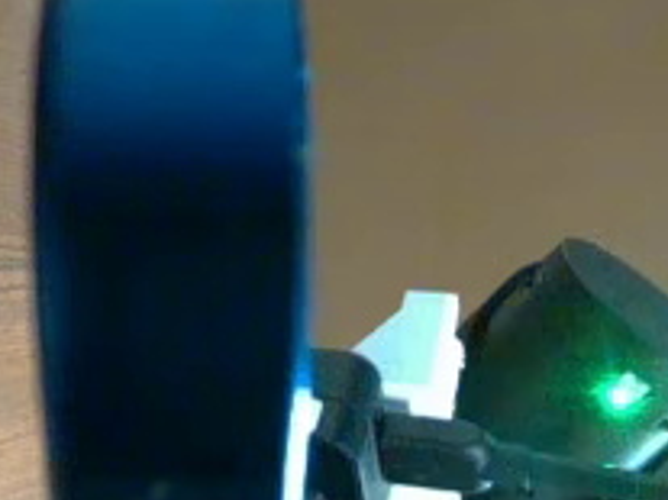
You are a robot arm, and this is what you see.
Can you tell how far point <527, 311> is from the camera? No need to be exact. 11 inches
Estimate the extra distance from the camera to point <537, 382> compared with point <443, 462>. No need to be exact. 3 inches
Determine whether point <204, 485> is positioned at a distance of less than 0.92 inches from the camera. Nope
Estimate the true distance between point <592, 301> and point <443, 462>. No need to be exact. 3 inches
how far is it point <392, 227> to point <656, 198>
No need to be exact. 9 inches
